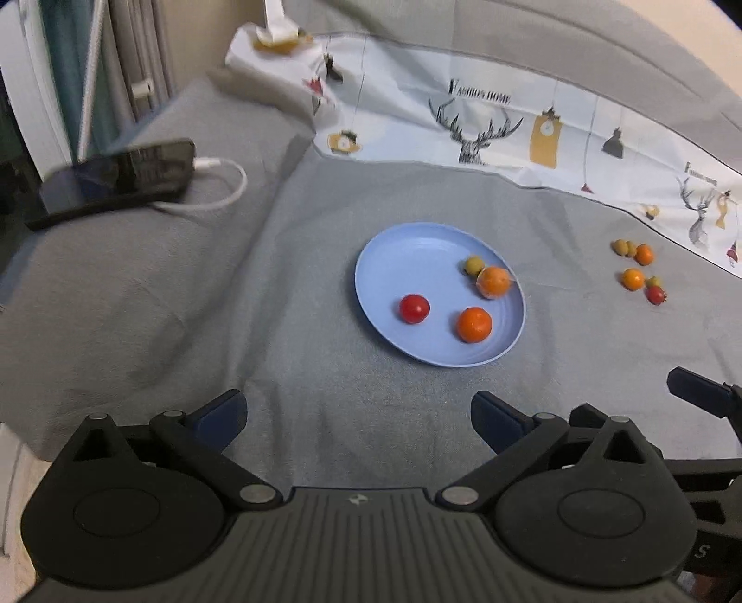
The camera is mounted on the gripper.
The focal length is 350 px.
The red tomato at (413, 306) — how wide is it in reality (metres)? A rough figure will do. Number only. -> 0.03
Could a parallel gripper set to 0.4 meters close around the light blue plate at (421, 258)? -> yep
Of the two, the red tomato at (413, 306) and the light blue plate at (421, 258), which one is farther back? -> light blue plate
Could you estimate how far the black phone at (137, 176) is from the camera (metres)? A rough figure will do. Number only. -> 0.22
